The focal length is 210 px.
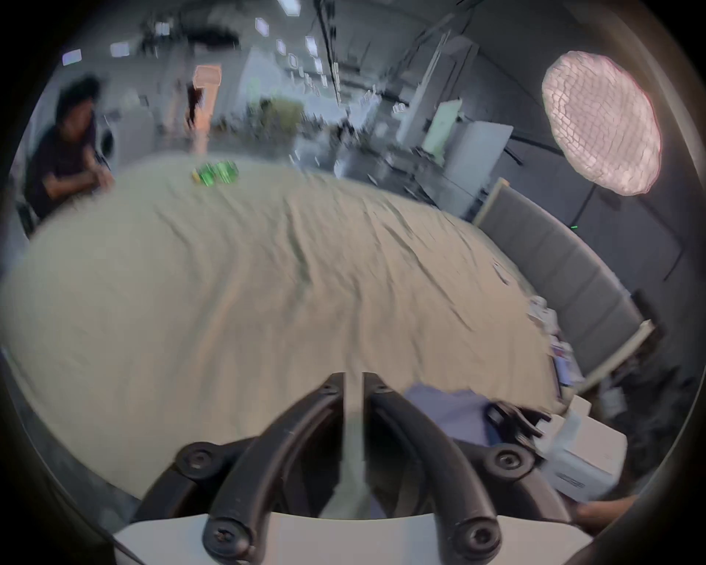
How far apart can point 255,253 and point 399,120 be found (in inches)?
296.03

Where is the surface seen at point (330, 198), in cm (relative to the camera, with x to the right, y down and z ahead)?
(-7.5, -28.3, 66.3)

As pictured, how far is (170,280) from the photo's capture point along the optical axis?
0.773ft

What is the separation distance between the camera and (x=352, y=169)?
372.3 cm

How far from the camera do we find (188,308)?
8.68 inches

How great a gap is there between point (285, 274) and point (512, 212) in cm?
124.6

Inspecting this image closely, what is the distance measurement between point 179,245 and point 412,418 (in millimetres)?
420

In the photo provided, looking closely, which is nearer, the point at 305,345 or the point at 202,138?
the point at 305,345

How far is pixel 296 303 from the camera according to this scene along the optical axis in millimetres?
296

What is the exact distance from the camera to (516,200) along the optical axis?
899 mm

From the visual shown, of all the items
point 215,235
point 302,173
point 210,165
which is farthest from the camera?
point 302,173

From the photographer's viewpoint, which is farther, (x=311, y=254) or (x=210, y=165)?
(x=210, y=165)

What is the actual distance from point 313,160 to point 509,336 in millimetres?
4019

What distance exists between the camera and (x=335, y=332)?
28.4 centimetres

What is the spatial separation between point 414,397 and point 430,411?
2.8cm

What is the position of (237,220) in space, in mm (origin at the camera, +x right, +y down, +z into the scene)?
(-254, -139, 404)

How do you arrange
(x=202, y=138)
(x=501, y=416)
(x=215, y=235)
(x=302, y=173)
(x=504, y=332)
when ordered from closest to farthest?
(x=501, y=416) → (x=215, y=235) → (x=504, y=332) → (x=302, y=173) → (x=202, y=138)

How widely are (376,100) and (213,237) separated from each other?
24.120ft

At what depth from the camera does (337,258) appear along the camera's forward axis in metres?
0.416

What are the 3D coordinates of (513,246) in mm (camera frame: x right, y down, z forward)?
(876, -202, 924)

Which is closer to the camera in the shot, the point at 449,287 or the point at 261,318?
the point at 261,318

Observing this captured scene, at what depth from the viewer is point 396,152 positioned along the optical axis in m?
2.750

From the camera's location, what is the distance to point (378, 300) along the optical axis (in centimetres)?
36.4
